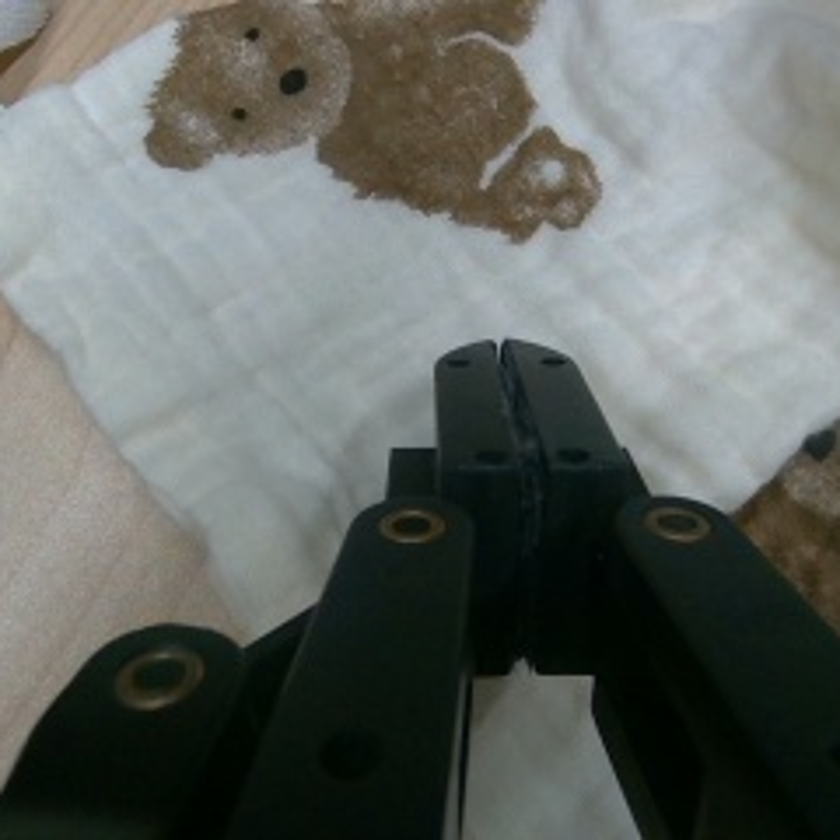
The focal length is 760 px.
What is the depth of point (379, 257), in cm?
12.2
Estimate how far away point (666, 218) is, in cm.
12.6
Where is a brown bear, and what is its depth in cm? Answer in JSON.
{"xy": [386, 78], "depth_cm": 13.0}
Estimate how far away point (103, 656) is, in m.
0.061
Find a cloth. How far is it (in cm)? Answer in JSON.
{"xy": [817, 208], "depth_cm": 11.6}
